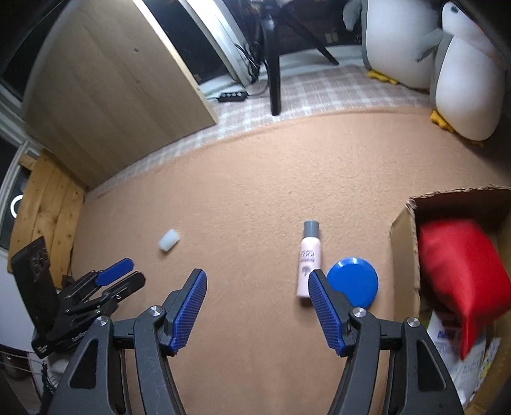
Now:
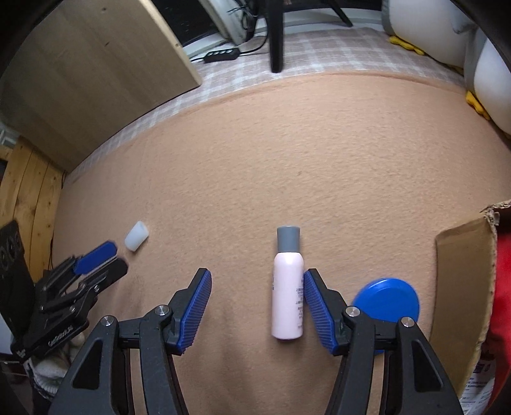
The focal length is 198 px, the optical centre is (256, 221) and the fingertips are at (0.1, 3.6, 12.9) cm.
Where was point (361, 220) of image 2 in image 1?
[331, 221]
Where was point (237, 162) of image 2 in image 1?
[248, 185]
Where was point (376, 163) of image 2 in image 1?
[343, 182]
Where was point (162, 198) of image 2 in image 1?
[190, 211]
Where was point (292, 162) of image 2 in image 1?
[285, 185]
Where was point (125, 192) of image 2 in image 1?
[157, 207]
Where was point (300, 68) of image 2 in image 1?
[294, 111]
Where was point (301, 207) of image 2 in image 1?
[291, 215]
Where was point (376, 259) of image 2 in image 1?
[343, 246]
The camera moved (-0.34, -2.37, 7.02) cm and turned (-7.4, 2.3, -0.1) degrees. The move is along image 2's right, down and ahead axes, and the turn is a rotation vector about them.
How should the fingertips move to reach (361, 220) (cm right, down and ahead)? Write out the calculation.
Same point in image 1: (331, 221)
Lens distortion: too large to triangulate
Estimated depth ≈ 12.3 cm
Right of the camera ≈ 7.2 cm
Down from the camera ≈ 0.0 cm
From the fingertips = (right, down, depth) - fingertips = (7.2, 0.0, 12.3) - (0.1, 3.6, 12.9) = (7.1, -3.6, -0.6) cm
Between the fingers? no
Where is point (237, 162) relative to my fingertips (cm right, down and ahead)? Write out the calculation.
Same point in image 1: (248, 185)
Lens distortion: small
Without the rotation = (248, 185) rotated by (7.4, -2.3, 0.1) degrees = (240, 158)
Parallax in y = 158 - 162 = -4 px, too small to triangulate
Estimated depth ≈ 16.9 cm
Right of the camera ≈ -1.7 cm
Down from the camera ≈ -5.2 cm
From the fingertips = (right, down, depth) - fingertips = (-1.7, -5.2, 16.9) - (0.1, 3.6, 12.9) = (-1.8, -8.8, 4.0) cm
Between the fingers? no
